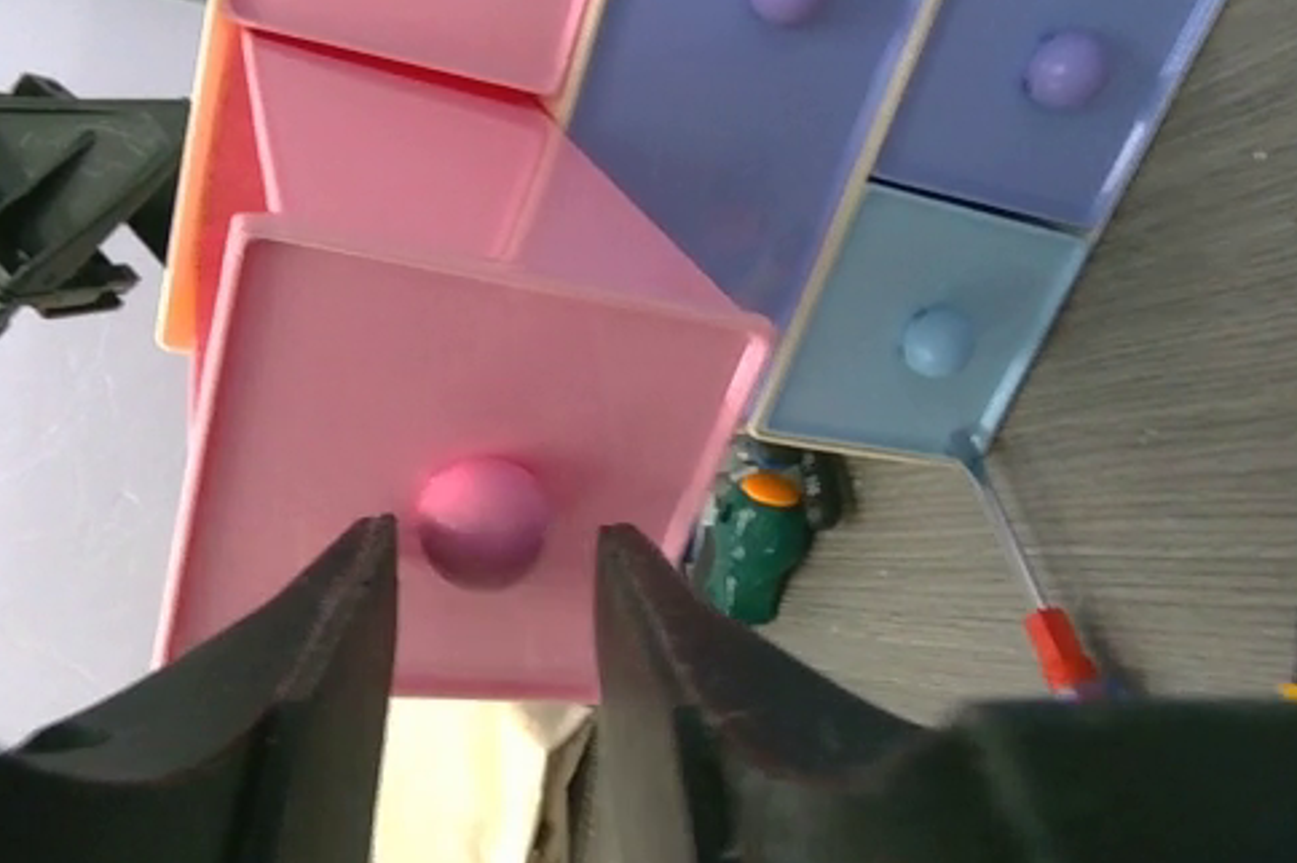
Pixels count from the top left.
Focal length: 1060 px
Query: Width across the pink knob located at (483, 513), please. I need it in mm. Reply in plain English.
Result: From the image, the width of the pink knob located at (483, 513) is estimated at 19 mm.
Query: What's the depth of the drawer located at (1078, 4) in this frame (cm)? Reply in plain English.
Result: Measured from the camera, the drawer located at (1078, 4) is 26.0 cm away.
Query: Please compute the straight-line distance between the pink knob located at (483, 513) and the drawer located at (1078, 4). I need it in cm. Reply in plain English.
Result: Measured point to point, the pink knob located at (483, 513) and the drawer located at (1078, 4) are 21.7 cm apart.
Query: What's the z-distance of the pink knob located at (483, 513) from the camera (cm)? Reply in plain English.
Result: From the lens, the pink knob located at (483, 513) is about 14.9 cm away.
